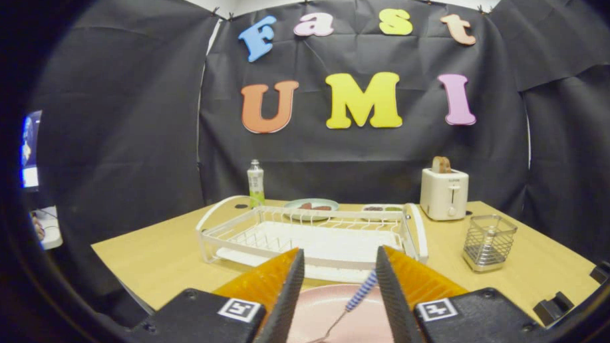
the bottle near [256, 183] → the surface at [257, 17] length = 119 cm.
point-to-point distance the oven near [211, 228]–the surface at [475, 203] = No oven in this image.
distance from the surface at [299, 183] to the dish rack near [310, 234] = 49 cm.
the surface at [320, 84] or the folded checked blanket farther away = No folded checked blanket in this image.
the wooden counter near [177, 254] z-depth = 38 cm.
